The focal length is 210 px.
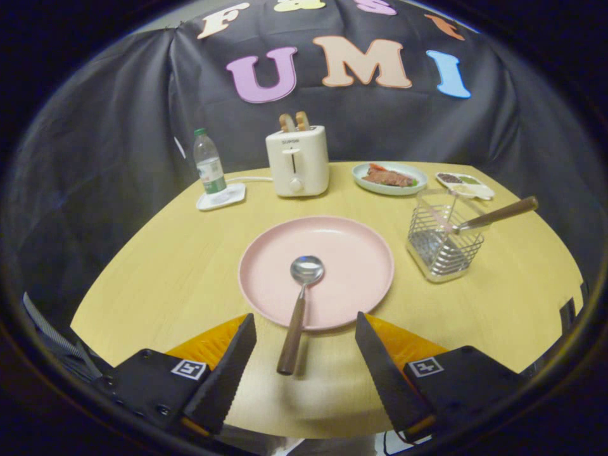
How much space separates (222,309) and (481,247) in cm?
43.7

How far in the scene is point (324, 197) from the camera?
1.603ft

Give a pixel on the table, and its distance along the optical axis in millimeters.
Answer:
[166, 278], 295 millimeters

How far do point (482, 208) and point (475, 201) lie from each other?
0.03 m

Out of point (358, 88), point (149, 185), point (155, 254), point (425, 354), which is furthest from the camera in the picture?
point (149, 185)

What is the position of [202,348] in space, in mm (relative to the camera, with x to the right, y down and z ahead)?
(-57, 75, 85)

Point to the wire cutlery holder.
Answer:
[444,244]

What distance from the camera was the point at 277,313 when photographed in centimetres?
21.8

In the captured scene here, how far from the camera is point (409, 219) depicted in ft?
1.22

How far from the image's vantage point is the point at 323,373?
15.0 centimetres

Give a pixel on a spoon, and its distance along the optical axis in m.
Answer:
(300,297), 0.219 m

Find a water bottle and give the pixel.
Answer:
(208, 163)

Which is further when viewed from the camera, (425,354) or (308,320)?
(308,320)

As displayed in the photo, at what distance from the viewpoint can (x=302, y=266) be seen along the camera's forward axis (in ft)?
0.90

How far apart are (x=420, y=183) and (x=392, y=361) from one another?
21.09 inches

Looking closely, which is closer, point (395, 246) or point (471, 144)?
point (395, 246)

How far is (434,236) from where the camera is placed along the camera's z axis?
0.22 metres

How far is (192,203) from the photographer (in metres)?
0.56

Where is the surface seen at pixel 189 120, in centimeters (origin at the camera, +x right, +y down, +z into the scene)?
(-52.1, -56.6, 71.1)

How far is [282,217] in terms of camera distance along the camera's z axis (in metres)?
0.43

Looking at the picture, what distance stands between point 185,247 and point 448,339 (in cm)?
46.7

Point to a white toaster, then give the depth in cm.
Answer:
(297, 159), 42.2 cm

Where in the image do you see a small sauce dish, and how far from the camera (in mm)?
[465, 183], 450 mm
